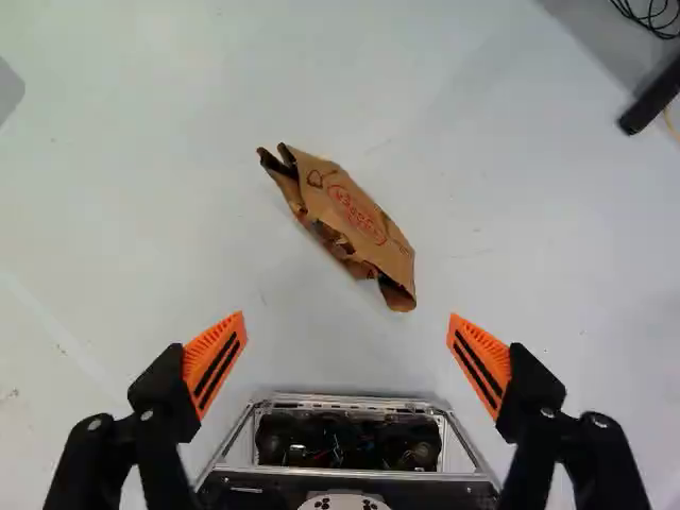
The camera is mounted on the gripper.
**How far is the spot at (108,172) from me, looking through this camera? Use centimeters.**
~75.1 cm

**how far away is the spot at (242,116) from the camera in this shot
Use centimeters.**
~74.7 cm

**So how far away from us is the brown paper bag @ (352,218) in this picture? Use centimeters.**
~51.3 cm

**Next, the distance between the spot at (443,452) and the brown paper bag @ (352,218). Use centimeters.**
~70.0 cm

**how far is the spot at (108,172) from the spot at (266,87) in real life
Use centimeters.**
~53.8 cm

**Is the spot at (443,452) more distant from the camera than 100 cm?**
no

